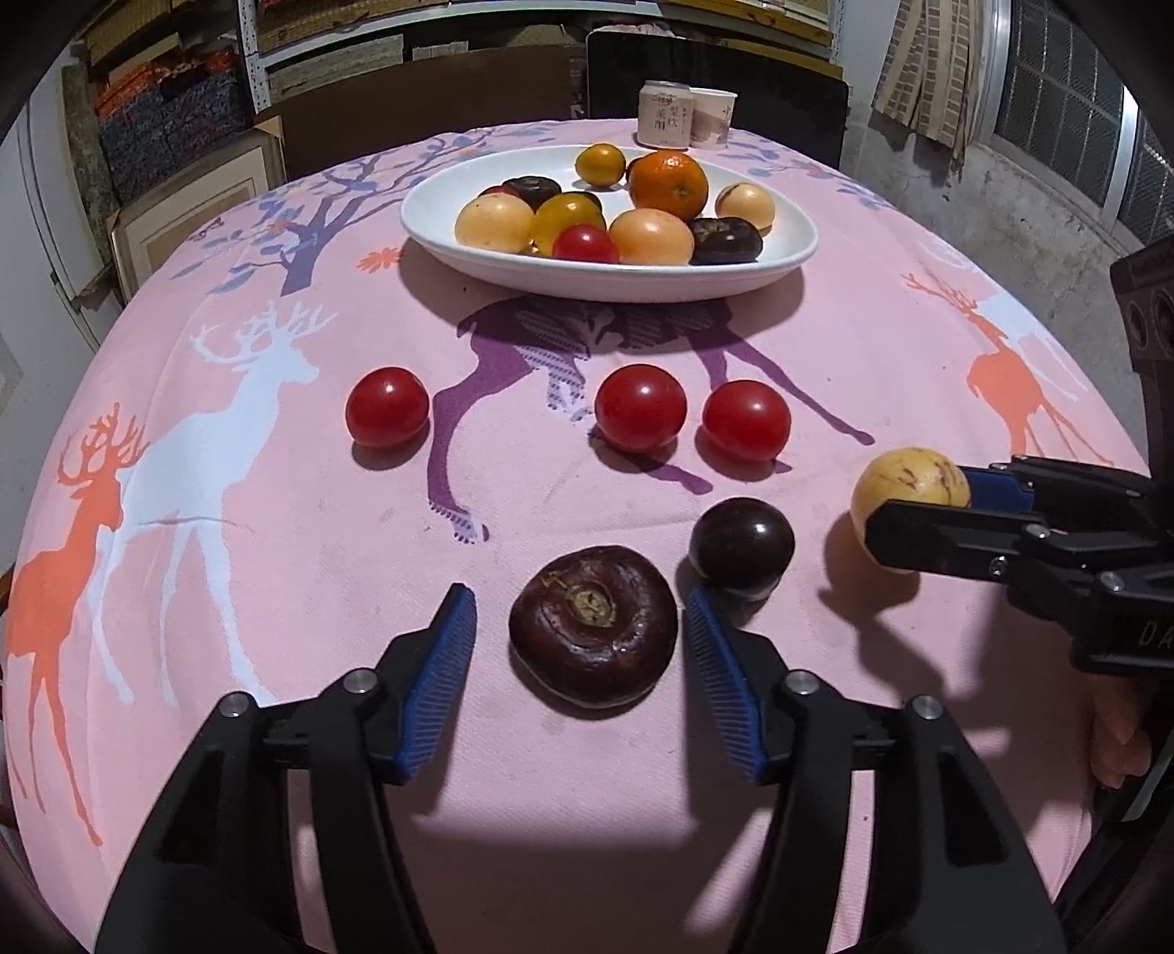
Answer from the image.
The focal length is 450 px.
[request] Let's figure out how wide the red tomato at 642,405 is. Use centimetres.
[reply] Probably around 3.0 centimetres.
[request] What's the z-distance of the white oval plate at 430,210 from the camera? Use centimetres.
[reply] About 23.2 centimetres.
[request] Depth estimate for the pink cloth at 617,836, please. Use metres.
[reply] About 0.088 metres.
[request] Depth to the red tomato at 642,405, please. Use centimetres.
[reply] Estimated at 14.0 centimetres.
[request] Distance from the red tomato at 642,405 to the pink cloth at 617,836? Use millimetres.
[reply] Just about 125 millimetres.
